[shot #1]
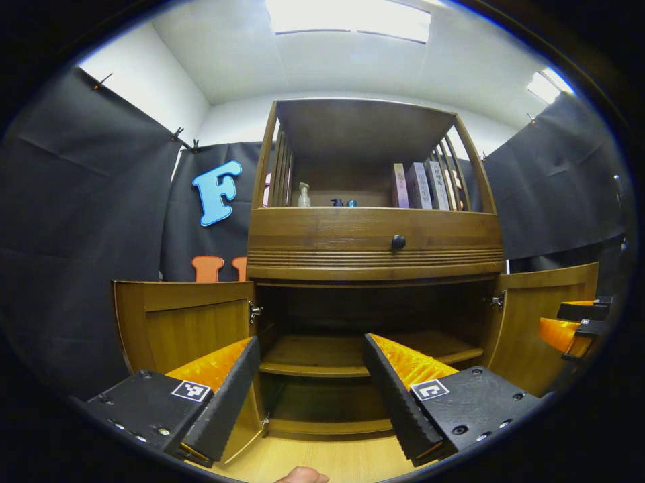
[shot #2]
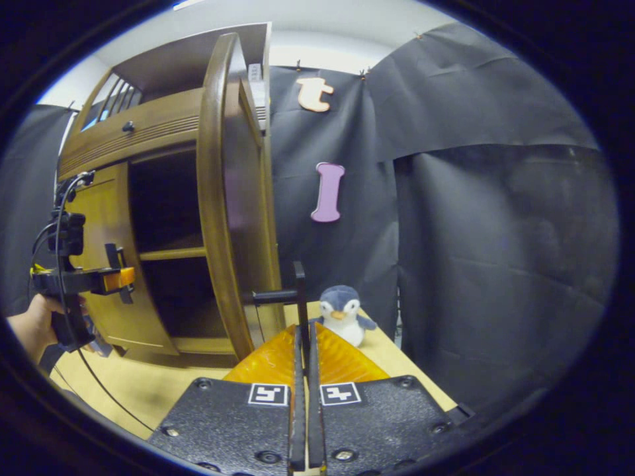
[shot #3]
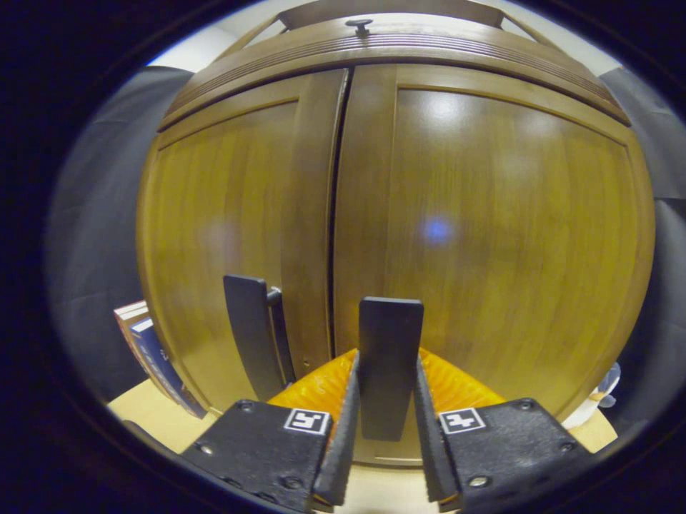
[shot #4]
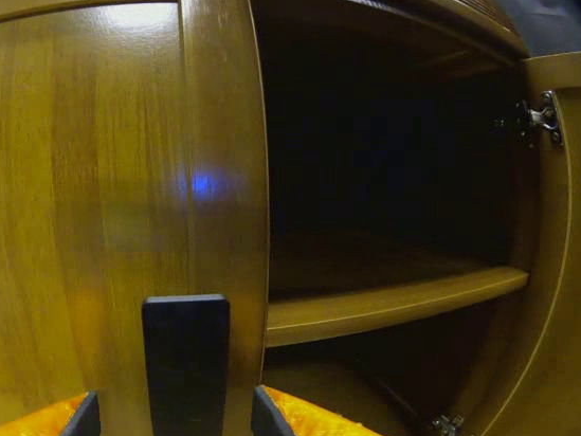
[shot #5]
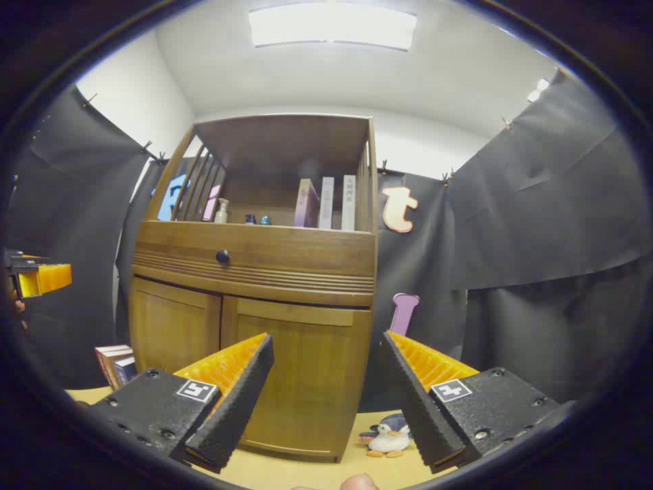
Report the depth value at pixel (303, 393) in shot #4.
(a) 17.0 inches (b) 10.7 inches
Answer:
(a) 17.0 inches
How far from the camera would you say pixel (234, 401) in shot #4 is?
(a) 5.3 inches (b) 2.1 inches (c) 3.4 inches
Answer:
(a) 5.3 inches
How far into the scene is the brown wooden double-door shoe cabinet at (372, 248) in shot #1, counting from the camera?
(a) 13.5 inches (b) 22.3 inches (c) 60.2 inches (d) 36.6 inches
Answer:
(a) 13.5 inches
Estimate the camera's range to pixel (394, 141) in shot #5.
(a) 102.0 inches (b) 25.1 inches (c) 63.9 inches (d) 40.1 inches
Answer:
(c) 63.9 inches
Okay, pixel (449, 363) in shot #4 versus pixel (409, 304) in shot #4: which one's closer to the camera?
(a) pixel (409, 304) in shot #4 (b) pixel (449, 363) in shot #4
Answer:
(a) pixel (409, 304) in shot #4
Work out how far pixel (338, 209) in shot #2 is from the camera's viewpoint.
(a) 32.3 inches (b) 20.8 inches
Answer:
(a) 32.3 inches
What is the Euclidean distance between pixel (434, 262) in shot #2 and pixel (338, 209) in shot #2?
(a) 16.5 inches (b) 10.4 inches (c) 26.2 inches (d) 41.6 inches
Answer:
(a) 16.5 inches
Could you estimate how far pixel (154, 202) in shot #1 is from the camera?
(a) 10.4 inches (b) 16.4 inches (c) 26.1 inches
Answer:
(c) 26.1 inches
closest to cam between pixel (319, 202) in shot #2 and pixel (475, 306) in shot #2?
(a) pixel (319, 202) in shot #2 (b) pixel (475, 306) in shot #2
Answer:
(b) pixel (475, 306) in shot #2
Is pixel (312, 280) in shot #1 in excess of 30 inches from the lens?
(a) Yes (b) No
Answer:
(b) No
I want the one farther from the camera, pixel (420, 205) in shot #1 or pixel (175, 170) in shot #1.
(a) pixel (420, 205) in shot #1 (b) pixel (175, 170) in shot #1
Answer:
(b) pixel (175, 170) in shot #1
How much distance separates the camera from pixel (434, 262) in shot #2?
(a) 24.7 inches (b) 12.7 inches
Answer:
(a) 24.7 inches
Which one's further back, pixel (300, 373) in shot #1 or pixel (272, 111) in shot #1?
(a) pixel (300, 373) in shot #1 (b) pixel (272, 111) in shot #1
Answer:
(b) pixel (272, 111) in shot #1
